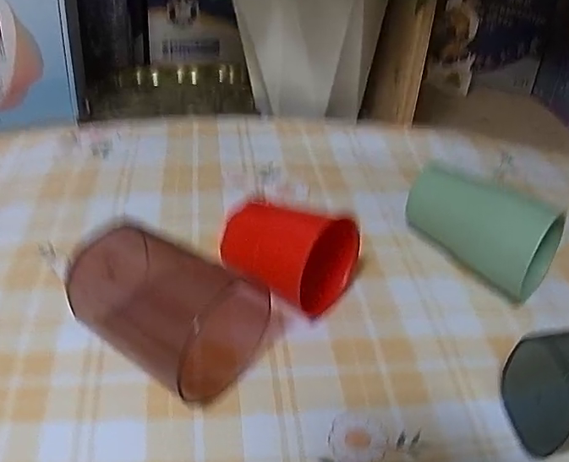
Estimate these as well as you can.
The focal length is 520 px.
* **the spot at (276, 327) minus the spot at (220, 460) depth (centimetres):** 7.5
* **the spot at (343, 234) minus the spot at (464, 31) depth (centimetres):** -38.0
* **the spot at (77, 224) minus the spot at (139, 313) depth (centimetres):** 14.2
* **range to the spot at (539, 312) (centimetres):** 34.3
